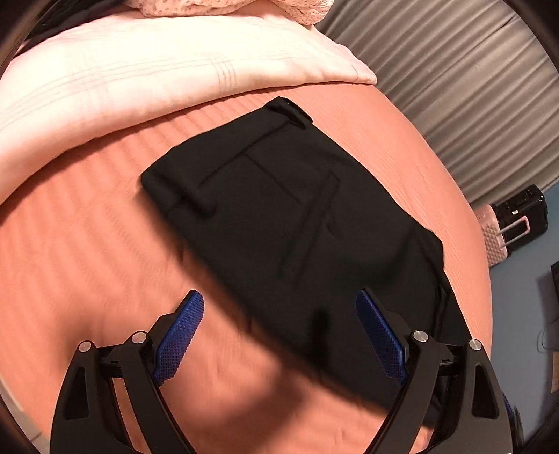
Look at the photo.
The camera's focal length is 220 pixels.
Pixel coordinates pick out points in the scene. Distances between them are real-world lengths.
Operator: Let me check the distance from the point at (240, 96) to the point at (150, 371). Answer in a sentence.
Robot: The distance separating the point at (240, 96) and the point at (150, 371) is roughly 26.9 centimetres.
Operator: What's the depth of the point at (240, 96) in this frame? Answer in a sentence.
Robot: Seen from the camera, the point at (240, 96) lies at a depth of 21.9 centimetres.
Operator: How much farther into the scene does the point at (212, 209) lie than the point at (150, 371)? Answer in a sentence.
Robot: The additional distance from the camera to the point at (212, 209), beyond the point at (150, 371), is 7.4 centimetres.
